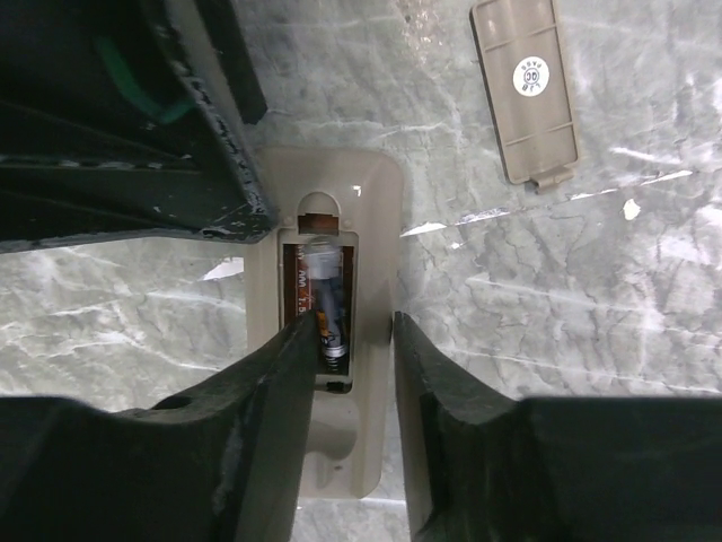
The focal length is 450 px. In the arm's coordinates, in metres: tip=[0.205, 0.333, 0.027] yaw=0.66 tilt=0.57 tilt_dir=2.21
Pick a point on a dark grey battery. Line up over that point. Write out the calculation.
Dark grey battery: at (322, 259)
Where the gripper would land: (353, 323)
Offset right in the picture: about -0.010 m
Offset up in the picture: about 0.025 m
Picture right, in the arm's axes = (cos(yaw), sin(yaw)) = (cos(0.66), sin(0.66)) = (0.790, 0.613)
Picture up, in the arm's axes = (-sin(yaw), cos(yaw)) = (-0.613, 0.790)
Move = offset right * picture right + offset up * picture up = -0.010 * (0.790, 0.613) + 0.025 * (-0.613, 0.790) = (-0.023, 0.014) m
Target = tip + move = (0.205, 0.333) + (-0.023, 0.014) = (0.182, 0.347) m
Length of the move = sqrt((-0.023)^2 + 0.014^2) = 0.027 m
Lined up already (within 0.02 m)? 0.027 >= 0.02, so no
